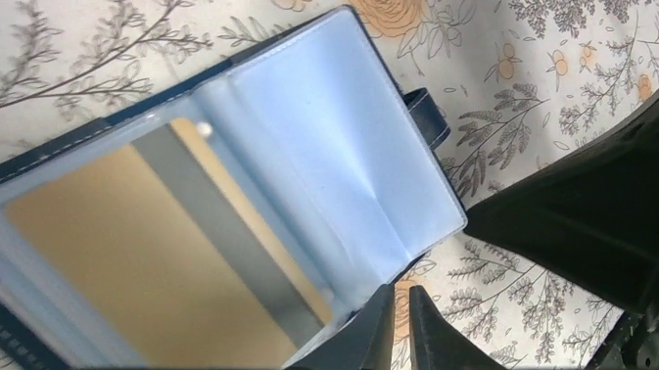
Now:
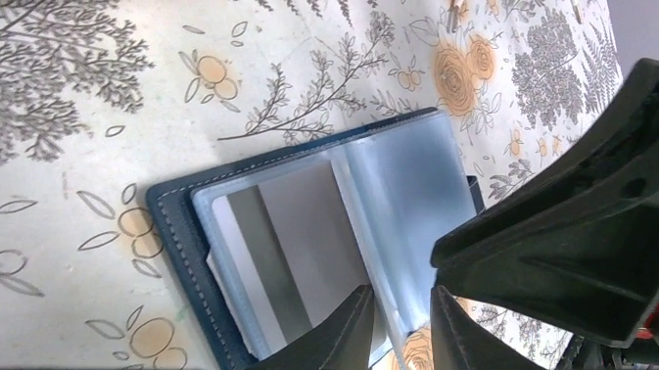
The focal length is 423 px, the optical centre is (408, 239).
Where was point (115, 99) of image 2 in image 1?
out of view
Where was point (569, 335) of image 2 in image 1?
[617, 313]
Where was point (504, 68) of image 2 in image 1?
out of view
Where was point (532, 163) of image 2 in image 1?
[540, 88]
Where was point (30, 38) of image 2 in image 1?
out of view
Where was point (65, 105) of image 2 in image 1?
out of view
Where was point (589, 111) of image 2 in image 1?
[653, 0]
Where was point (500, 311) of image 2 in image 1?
[487, 296]
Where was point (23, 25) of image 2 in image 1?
out of view
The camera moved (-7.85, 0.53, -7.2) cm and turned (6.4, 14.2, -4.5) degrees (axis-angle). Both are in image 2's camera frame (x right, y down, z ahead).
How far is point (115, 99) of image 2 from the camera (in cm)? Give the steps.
In image 1: out of view, so can't triangulate
Depth ≈ 12.8 cm
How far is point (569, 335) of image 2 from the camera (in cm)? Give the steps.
In image 1: (617, 313)
Lens distortion: small
With the camera's turn undone = (617, 313) rotated by (-6.4, -14.2, 4.5) degrees = (495, 366)
Shift in x = 495 - 569 = -74 px
Pixels from centre = 495 - 408 = 87 px
Depth = (focal length · move right - pixels from centre · move ahead) / shift = (423 · (-7.85) - 87 · (-7.2)) / (-74) = (-3320.55 - (-626.4)) / (-74) = -2694.15 / (-74) = 36.4 cm
